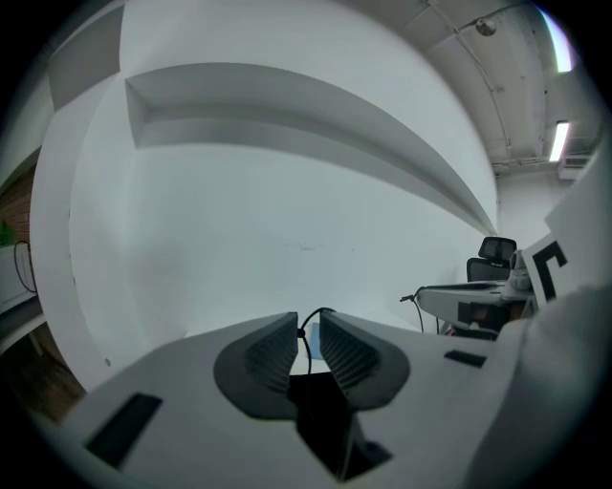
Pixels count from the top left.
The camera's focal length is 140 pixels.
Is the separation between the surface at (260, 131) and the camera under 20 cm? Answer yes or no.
No.
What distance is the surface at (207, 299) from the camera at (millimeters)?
Looks like 321 mm.
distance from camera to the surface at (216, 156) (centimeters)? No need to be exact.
Approximately 28 cm.
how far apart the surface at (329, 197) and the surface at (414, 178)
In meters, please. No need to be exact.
roughly 0.45 m
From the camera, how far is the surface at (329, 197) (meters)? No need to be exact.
Approximately 0.39 m.
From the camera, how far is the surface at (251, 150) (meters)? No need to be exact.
It's about 0.30 m away.
